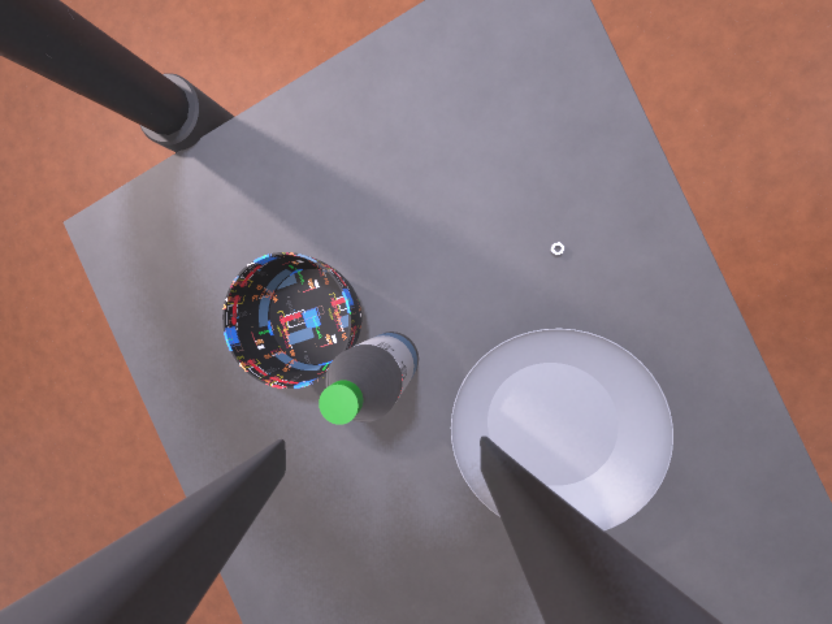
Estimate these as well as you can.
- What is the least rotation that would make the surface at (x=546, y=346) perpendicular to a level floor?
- 61 degrees.
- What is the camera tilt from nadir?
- 9 degrees.
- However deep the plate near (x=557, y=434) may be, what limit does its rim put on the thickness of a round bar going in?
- 23 cm.
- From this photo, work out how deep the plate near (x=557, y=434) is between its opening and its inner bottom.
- 3 cm.
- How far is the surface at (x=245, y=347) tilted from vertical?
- 3 degrees.
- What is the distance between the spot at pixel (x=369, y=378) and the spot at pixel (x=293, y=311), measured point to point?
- 21 cm.
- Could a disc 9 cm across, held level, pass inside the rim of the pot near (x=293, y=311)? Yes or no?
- Yes.
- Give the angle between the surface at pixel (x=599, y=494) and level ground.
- 28 degrees.
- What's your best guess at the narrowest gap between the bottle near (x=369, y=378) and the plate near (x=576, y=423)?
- 5 cm.
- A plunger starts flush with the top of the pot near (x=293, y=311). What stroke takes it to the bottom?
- 7 cm.
